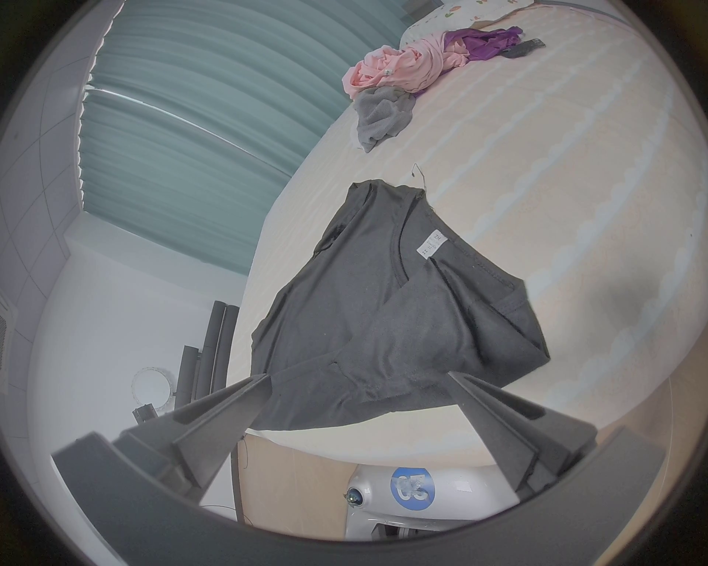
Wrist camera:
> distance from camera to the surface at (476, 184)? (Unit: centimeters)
approx. 17.2 cm
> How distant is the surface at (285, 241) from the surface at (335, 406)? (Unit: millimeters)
approx. 576 mm
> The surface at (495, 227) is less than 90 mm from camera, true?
no
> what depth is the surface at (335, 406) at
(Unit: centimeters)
approx. 21.2 cm
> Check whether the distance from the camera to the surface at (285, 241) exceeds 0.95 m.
no
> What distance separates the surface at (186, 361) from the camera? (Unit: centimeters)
approx. 155.2 cm
